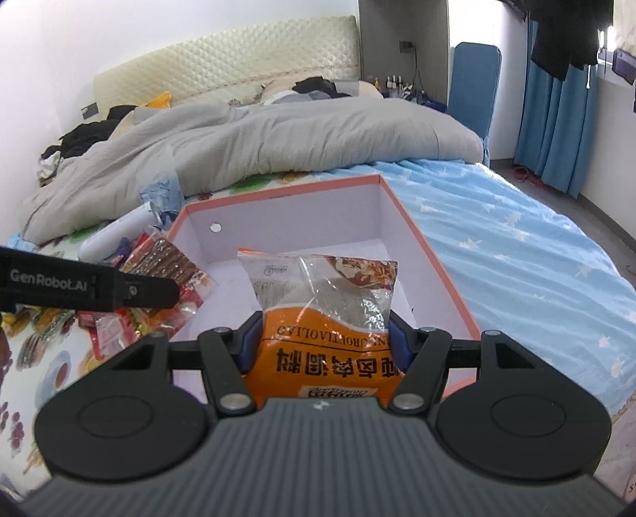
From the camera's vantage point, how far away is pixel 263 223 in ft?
1.491

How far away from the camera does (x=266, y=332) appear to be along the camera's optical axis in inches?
4.39

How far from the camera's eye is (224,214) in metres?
0.439

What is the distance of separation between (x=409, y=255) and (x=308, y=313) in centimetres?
25.3

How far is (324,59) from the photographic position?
1.627 m

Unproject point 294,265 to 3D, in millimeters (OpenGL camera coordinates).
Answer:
(-13, -9, -136)

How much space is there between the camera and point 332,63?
1654 millimetres

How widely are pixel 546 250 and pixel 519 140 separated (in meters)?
1.951

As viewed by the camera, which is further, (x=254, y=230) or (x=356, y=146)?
(x=356, y=146)

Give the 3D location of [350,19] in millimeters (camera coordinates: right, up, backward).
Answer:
(179, 1476, -1499)

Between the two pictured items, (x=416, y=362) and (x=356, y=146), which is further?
(x=356, y=146)

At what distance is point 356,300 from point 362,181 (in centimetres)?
33.2

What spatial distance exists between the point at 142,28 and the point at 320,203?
2009 mm

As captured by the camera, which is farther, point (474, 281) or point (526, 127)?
point (526, 127)

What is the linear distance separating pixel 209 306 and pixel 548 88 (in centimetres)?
227.3

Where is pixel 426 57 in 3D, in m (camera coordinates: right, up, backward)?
(0.676, 1.230, -1.548)

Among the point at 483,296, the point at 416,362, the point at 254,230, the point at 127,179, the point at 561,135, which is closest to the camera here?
the point at 416,362

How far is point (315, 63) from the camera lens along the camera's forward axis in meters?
1.635

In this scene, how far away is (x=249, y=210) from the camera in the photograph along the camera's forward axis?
439 mm

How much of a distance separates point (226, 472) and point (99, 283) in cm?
9.9

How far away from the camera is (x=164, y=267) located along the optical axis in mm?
184

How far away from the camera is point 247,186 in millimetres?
710

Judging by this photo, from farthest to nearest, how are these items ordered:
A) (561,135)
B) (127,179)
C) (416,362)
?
(561,135), (127,179), (416,362)
